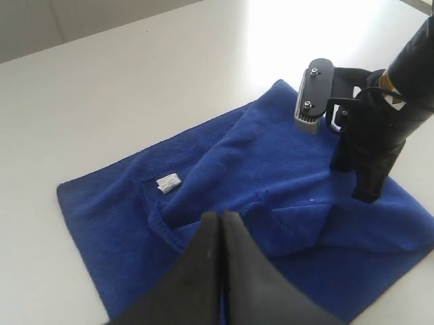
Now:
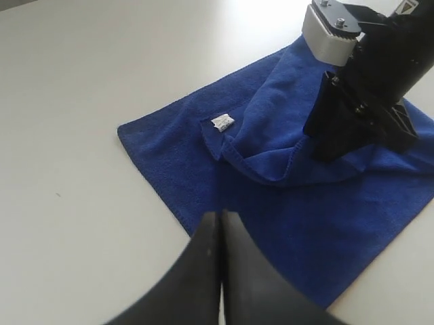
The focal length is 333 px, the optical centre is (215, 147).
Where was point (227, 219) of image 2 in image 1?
on the gripper
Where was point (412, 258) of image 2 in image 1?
out of view
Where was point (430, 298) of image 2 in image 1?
out of view
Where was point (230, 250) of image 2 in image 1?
on the gripper
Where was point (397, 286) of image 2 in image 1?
out of view
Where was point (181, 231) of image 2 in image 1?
hidden
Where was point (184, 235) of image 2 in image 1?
hidden
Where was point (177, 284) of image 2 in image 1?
on the gripper
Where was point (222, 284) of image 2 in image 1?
on the gripper
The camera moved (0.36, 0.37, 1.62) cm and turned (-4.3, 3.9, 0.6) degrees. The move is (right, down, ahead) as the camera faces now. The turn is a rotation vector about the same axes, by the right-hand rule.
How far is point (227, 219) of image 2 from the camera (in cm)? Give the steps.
In image 1: it moves with the camera, so can't triangulate
Depth by eye ≈ 10.8 cm
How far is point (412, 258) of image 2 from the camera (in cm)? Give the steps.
In image 1: out of view, so can't triangulate
Depth by eye ≈ 34.0 cm
